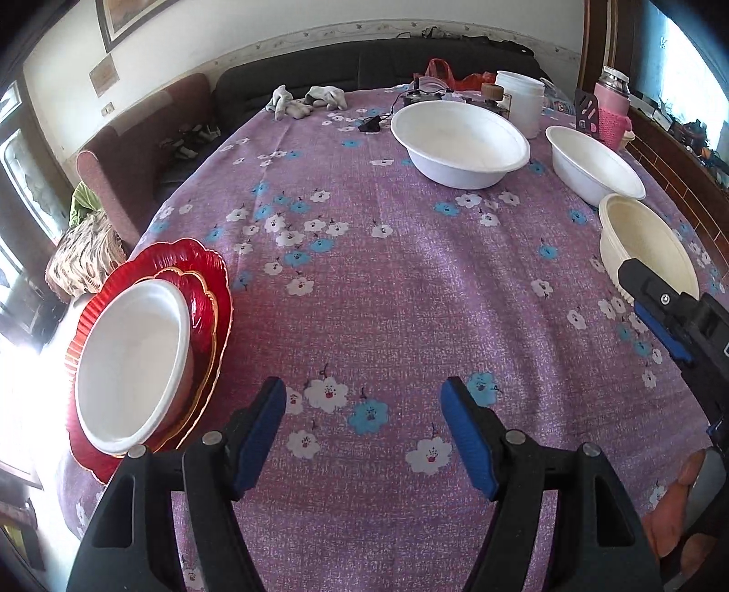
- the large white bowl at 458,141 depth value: 0.284 m
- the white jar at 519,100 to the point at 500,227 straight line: 0.273 m
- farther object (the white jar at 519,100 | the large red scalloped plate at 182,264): the white jar
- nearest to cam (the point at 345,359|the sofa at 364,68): the point at 345,359
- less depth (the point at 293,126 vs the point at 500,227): the point at 500,227
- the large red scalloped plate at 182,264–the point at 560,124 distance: 0.704 m
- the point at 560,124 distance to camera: 0.392 m
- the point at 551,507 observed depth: 0.106 m
